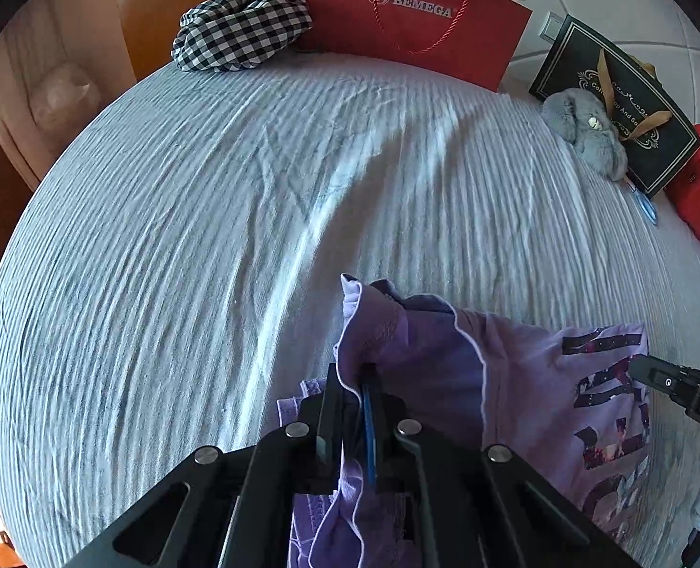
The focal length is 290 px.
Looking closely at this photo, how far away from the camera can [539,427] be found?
10.9cm

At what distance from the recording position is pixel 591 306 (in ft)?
0.568

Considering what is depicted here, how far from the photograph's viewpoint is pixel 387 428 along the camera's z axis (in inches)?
2.88

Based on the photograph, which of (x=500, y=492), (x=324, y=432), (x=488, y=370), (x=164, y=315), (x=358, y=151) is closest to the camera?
(x=500, y=492)

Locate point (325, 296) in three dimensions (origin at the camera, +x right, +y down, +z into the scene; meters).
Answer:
(-0.013, 0.006, 0.154)

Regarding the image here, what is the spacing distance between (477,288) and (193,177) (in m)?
0.209

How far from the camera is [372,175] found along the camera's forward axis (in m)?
0.196

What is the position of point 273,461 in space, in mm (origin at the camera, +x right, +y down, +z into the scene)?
(-18, 41, 58)

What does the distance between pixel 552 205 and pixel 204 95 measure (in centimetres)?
36.3

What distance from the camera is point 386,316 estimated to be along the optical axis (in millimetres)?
111

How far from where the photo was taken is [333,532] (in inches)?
3.22

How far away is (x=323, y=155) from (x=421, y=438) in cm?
19.5

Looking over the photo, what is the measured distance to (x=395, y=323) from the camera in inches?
4.42

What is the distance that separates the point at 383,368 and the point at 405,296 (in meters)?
0.056

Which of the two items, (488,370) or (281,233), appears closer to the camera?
(488,370)

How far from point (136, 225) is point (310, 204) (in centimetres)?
12.5

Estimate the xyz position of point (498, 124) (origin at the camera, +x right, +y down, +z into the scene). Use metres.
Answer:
(0.163, -0.179, 0.261)

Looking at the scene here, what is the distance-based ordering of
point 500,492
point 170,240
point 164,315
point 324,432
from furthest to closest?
point 170,240 > point 164,315 > point 324,432 > point 500,492

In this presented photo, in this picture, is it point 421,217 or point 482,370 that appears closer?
point 482,370

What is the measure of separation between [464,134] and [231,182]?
209 mm

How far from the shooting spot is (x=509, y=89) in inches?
12.91

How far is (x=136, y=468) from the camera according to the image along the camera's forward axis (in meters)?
0.101

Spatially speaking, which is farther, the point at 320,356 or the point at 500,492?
the point at 320,356
